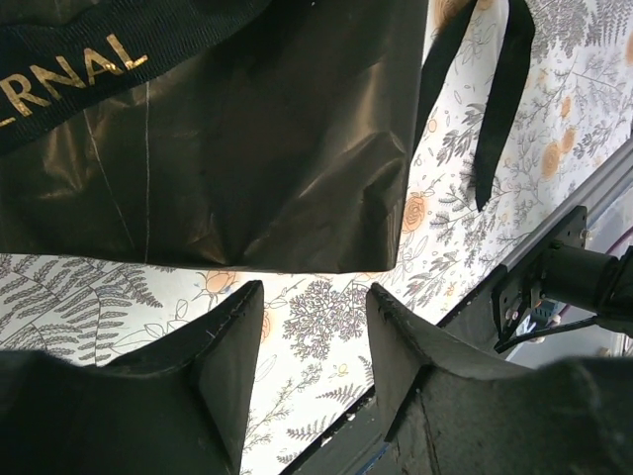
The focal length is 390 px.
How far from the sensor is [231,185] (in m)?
0.133

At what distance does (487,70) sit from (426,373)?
0.306 m

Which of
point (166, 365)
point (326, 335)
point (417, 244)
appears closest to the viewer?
point (166, 365)

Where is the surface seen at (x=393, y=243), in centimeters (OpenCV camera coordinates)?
(3.4, 0.1, 17.4)

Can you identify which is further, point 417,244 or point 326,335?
point 417,244

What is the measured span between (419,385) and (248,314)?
0.061 meters

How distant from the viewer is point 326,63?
129 mm

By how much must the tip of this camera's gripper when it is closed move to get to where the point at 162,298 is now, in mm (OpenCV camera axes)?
(-74, 9, 39)

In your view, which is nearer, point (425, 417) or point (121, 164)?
point (425, 417)

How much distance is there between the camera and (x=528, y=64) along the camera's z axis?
0.974 feet

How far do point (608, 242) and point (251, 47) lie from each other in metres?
0.657

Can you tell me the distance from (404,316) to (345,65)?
0.085m

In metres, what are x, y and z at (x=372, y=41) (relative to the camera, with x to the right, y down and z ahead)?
(0.018, -0.068, 0.130)

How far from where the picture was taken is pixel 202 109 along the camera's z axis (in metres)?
0.126

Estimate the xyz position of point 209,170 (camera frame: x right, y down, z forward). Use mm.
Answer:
(-37, -24, 130)

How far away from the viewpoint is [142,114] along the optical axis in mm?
119

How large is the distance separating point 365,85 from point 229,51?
47mm

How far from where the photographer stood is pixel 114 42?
0.330ft

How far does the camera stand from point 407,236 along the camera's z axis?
29.0cm

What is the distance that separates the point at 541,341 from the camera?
1.625 ft

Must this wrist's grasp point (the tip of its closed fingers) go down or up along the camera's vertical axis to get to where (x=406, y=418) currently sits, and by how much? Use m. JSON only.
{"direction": "down", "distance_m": 0.019}

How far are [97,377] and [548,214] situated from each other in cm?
48.5

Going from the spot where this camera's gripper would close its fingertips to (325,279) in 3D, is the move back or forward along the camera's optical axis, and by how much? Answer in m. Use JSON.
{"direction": "forward", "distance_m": 0.100}

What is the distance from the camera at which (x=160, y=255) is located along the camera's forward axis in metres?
0.126

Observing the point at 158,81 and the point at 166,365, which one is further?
the point at 158,81

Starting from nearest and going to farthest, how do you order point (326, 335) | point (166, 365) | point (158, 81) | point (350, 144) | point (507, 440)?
point (507, 440), point (166, 365), point (158, 81), point (350, 144), point (326, 335)

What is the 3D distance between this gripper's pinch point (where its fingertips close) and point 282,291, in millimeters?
85
